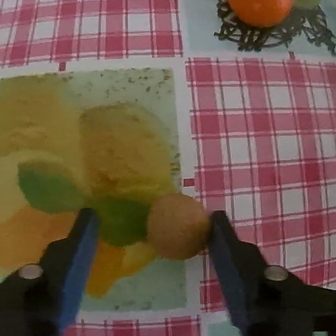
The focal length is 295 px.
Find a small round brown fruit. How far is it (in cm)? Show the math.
Position in the image: (177, 226)
Endpoints: (147, 219), (209, 234)
Span in the image = sqrt((209 - 147)**2 + (234 - 219)**2) = 64 px
Physical span ~ 2.5 cm
Depth = focal length * physical span / span in the image = 295 * 2.5 / 64 = 11.5 cm
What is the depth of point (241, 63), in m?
0.144
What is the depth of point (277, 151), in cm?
13.4
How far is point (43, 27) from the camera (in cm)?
14.7
